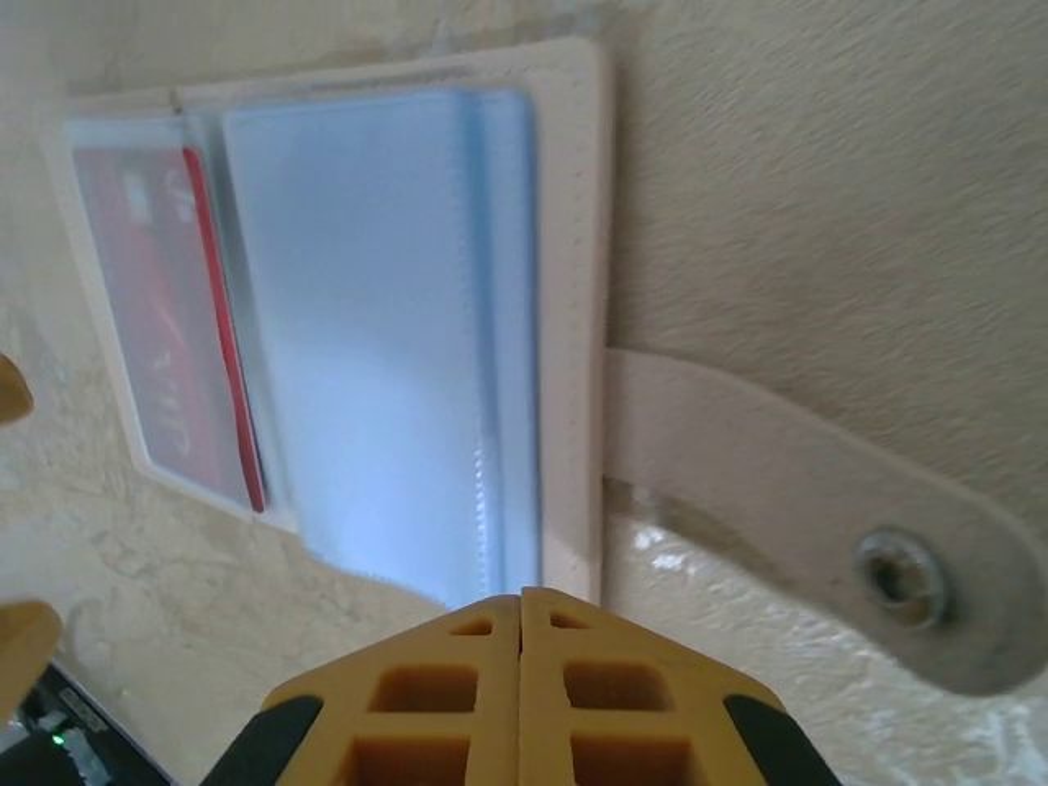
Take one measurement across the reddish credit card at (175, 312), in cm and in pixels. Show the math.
True size ~ 8.6 cm
Edge pixels: (134, 149), (221, 495)
Apparent size = sqrt((221 - 134)**2 + (495 - 149)**2) = 357 px
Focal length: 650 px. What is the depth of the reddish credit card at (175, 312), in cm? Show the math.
Depth = focal length * true size / apparent size = 650 * 8.6 / 357 = 15.7 cm
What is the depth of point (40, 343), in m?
0.231
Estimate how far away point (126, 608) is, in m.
0.271
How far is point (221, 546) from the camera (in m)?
0.199
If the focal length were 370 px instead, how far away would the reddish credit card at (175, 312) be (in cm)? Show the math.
Depth = focal length * true size / apparent size = 370 * 8.6 / 357 = 8.9 cm
